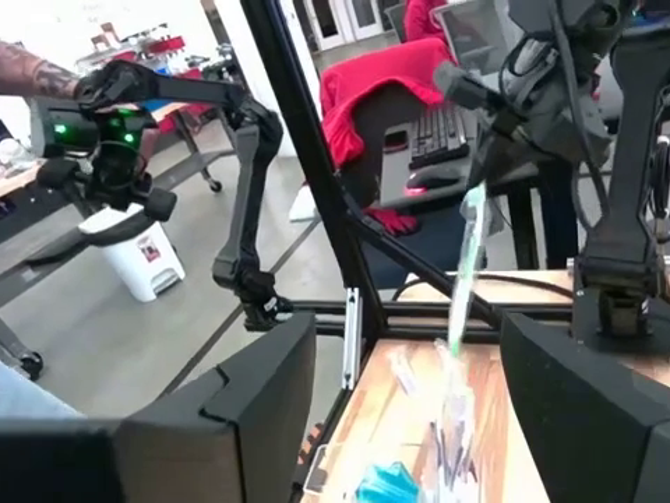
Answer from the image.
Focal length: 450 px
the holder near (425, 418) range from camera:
59 centimeters.
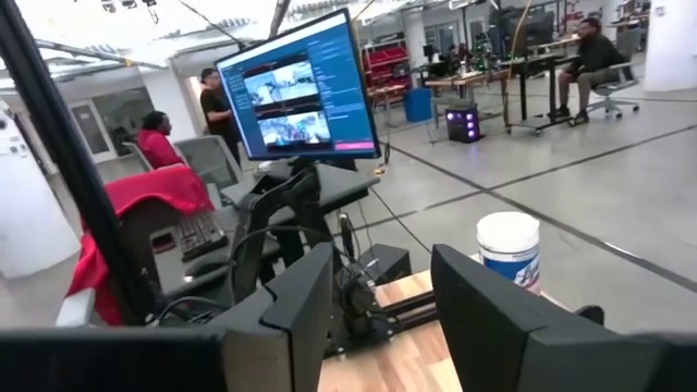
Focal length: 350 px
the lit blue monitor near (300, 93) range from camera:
117 centimeters.
